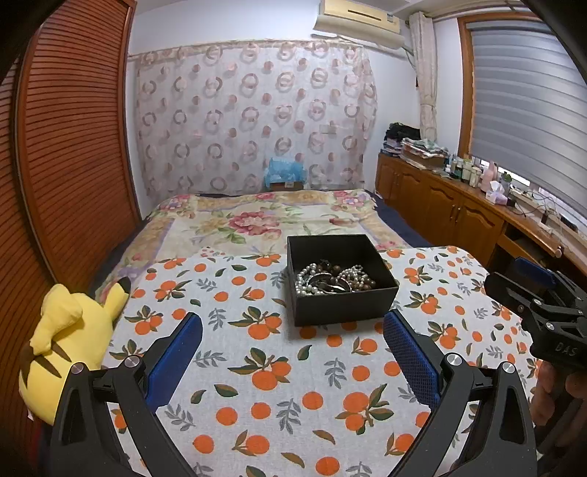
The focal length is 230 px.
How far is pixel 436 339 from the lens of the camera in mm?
243

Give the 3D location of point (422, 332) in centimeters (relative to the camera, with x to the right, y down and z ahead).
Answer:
(17.7, 11.2, 25.7)

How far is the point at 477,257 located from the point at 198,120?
7.912ft

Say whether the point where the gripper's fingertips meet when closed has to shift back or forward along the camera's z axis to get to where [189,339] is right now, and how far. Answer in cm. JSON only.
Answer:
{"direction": "back", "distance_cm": 3.8}

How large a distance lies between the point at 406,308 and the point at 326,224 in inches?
34.15

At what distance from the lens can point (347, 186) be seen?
7.141ft

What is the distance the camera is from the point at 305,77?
1.608m

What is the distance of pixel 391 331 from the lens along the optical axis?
0.328 ft

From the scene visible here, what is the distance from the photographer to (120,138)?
0.819m

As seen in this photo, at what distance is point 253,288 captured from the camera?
329mm

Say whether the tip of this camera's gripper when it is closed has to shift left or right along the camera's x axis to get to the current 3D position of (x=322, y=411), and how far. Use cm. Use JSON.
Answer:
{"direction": "right", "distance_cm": 3.0}

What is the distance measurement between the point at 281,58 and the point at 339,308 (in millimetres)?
2158

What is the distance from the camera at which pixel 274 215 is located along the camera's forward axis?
1229 mm

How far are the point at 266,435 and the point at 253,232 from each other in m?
0.944

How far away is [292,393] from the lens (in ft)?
0.648

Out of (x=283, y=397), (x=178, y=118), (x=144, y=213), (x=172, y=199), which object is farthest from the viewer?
(x=144, y=213)

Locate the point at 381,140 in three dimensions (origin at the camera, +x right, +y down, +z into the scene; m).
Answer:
(0.921, -1.140, 2.033)

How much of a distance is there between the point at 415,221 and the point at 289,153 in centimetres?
129.5

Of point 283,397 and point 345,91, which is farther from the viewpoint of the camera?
point 345,91

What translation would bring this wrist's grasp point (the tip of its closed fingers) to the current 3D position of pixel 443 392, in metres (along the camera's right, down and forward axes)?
(0.049, 0.011, -0.081)

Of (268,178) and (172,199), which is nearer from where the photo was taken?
(172,199)

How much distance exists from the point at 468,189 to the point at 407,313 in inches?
58.93

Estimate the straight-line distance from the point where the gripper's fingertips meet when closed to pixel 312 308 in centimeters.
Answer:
12.7

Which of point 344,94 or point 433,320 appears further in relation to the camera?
point 344,94

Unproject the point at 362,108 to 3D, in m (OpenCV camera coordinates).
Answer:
(0.673, -1.370, 1.802)

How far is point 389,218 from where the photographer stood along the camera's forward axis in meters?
1.247

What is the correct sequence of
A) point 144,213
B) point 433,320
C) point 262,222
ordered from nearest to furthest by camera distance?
point 433,320
point 262,222
point 144,213
